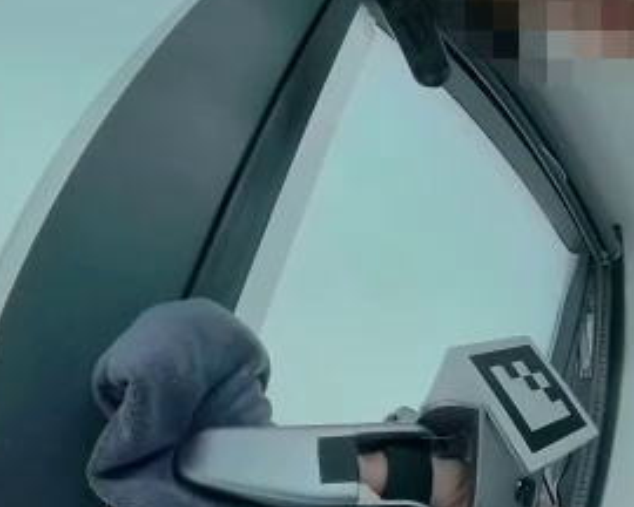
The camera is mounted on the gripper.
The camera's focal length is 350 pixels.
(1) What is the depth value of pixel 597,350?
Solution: 72.5 cm
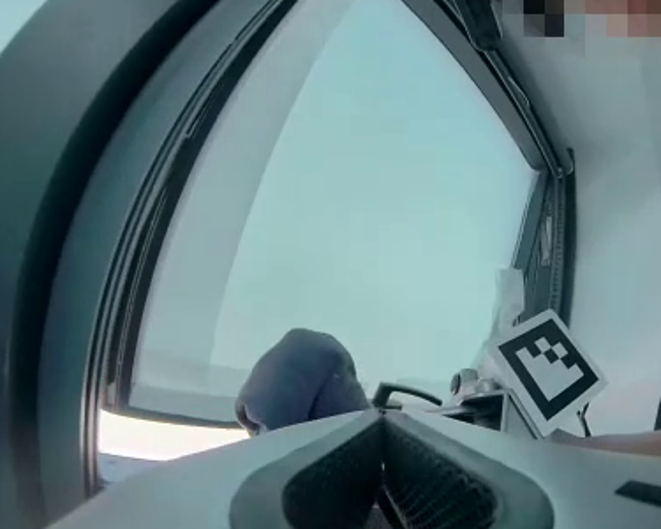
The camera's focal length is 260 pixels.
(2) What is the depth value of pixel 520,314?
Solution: 62.5 cm
